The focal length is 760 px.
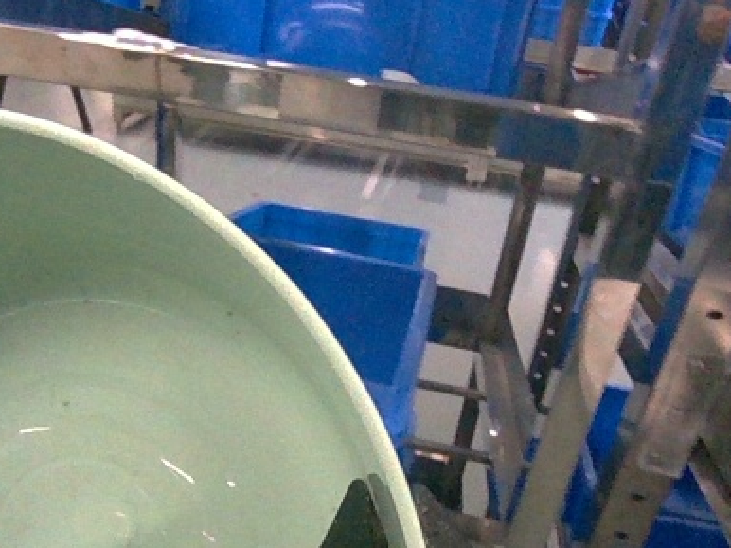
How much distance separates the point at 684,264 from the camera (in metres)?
0.66

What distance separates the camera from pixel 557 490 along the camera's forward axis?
0.73 metres

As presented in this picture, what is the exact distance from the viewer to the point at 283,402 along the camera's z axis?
104 mm

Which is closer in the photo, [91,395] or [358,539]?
[358,539]

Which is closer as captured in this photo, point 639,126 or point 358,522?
point 358,522

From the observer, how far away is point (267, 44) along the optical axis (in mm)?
987

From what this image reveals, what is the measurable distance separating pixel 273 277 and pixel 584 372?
63.2cm

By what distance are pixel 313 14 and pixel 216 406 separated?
92.1cm

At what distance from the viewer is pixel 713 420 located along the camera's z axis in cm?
72.1

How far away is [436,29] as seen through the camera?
0.94m

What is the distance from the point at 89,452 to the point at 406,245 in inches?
52.05

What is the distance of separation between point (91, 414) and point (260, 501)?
0.100 feet

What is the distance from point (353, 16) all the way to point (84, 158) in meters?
0.93

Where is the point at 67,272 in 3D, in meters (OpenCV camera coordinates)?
(-0.043, 0.000, 0.109)

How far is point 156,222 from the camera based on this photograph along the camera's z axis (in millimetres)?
86

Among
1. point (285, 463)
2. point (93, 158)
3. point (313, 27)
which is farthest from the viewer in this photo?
point (313, 27)

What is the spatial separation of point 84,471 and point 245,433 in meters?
0.03

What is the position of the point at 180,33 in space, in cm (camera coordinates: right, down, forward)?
(-23.9, -31.0, 99.7)

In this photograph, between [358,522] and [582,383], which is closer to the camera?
[358,522]

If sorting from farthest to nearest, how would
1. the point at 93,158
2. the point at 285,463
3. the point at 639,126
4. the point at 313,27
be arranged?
the point at 313,27 → the point at 639,126 → the point at 285,463 → the point at 93,158

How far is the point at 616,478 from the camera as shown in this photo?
736 millimetres

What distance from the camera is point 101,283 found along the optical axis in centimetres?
10.9

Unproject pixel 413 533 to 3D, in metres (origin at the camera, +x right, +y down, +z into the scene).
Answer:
(0.005, 0.027, 0.076)
